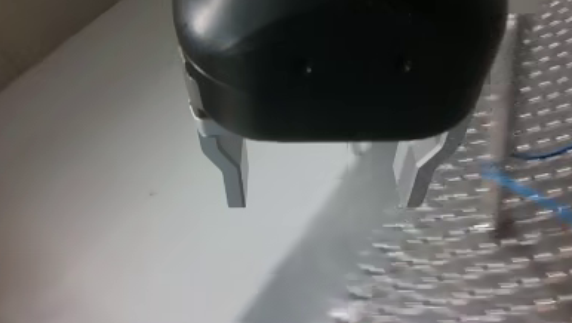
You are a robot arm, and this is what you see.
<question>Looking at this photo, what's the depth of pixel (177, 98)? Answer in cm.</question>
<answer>167.4 centimeters.</answer>
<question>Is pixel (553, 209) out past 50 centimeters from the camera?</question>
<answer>No.</answer>
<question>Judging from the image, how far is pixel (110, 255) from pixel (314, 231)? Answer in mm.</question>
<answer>1079 millimeters.</answer>
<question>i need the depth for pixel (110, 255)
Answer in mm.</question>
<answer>1255 millimeters.</answer>
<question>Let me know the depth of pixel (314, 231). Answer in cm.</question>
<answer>32.9 centimeters.</answer>
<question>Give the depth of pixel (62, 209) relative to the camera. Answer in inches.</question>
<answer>56.6 inches.</answer>
